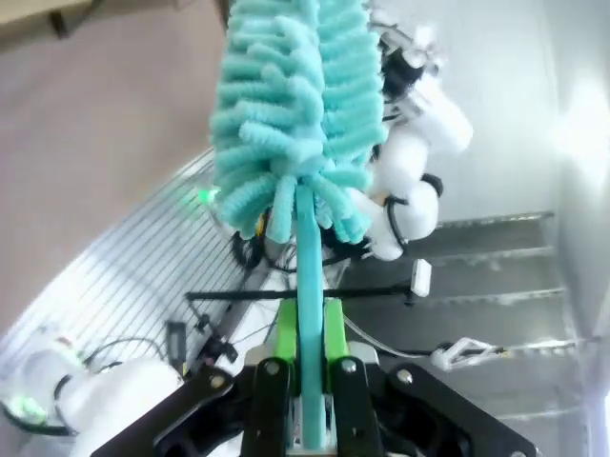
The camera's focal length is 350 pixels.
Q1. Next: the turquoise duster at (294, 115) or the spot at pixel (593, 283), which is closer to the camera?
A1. the turquoise duster at (294, 115)

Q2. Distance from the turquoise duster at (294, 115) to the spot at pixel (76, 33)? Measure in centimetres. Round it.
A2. 75 centimeters

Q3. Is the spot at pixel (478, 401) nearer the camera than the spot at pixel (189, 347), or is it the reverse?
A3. the spot at pixel (189, 347)

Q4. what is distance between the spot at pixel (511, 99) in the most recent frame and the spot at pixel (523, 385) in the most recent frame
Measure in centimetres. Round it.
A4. 262 centimeters

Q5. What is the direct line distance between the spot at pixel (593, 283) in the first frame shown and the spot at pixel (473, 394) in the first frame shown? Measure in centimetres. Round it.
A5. 138 centimeters

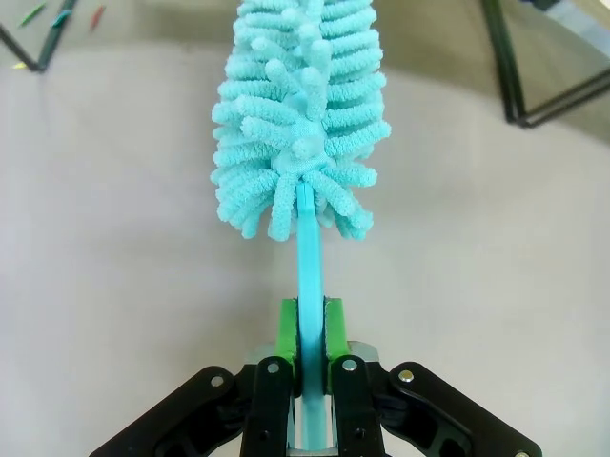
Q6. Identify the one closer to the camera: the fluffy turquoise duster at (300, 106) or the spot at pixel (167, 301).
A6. the fluffy turquoise duster at (300, 106)

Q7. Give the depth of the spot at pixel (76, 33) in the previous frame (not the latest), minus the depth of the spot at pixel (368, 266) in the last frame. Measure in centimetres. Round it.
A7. 30 centimeters

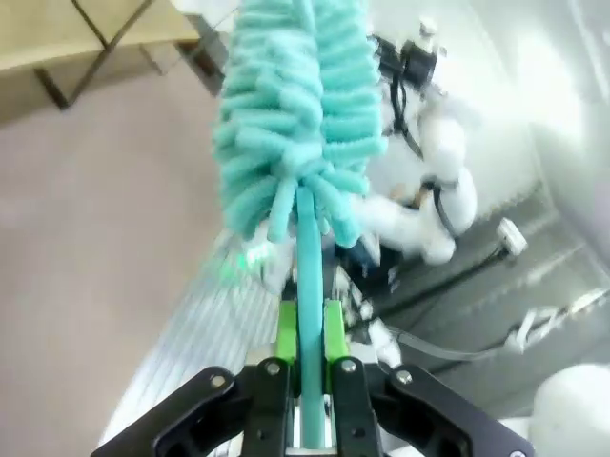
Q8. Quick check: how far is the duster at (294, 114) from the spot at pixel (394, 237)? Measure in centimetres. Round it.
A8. 94 centimeters

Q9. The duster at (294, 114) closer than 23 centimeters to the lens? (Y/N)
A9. Y

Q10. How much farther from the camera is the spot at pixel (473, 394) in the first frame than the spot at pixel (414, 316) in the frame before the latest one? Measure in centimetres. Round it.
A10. 195 centimeters

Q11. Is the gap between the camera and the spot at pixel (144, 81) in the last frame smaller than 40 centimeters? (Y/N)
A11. N

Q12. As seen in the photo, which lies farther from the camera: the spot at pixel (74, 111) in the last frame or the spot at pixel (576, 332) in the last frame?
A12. the spot at pixel (576, 332) in the last frame

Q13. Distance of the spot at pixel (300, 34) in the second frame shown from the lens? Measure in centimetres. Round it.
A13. 11 centimeters

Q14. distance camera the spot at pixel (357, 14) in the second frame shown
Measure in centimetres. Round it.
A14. 12 centimeters

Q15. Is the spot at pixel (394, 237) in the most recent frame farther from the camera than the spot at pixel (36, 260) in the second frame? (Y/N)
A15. Y

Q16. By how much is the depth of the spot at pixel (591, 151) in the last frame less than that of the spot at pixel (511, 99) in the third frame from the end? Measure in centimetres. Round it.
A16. 90 centimeters

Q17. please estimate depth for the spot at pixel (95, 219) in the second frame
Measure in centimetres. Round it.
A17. 20 centimeters

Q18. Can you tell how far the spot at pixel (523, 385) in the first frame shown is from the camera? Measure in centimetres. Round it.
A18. 206 centimeters

